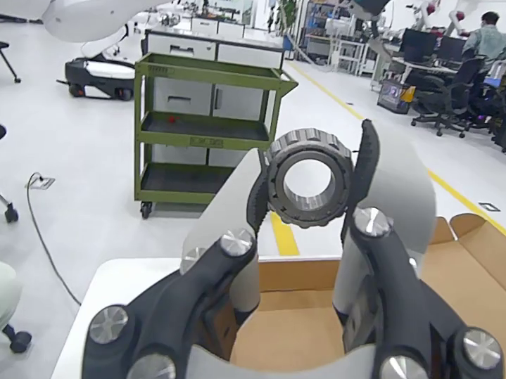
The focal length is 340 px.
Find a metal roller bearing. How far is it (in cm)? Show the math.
Location: (308, 144)
Edge pixels: (308, 128), (312, 225)
Span in pixels = √((312 − 308)² + (225 − 128)²) = 97 px
Physical span ≈ 3.8 cm
Distance = focal length × physical span ÷ span in pixels = 340 × 3.8 ÷ 97 = 13.3 cm
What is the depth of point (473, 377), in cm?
6.3
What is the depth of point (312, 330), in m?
0.510
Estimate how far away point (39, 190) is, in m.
1.678
